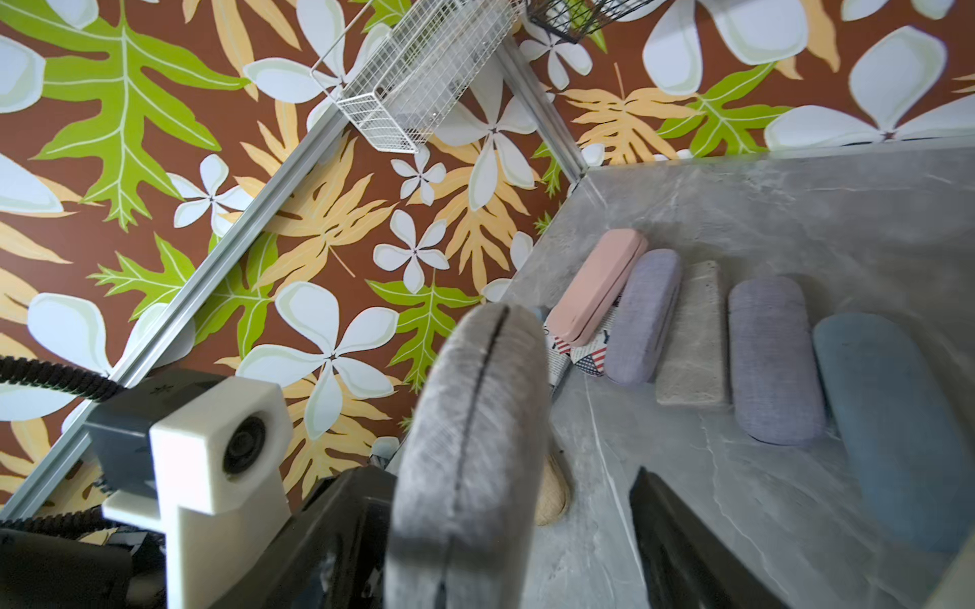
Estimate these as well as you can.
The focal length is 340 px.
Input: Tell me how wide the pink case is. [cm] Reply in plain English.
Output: Close to 6.4cm.
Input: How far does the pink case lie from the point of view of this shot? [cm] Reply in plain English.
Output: Depth: 43.7cm.
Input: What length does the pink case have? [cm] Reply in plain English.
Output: Roughly 16.0cm at its longest.
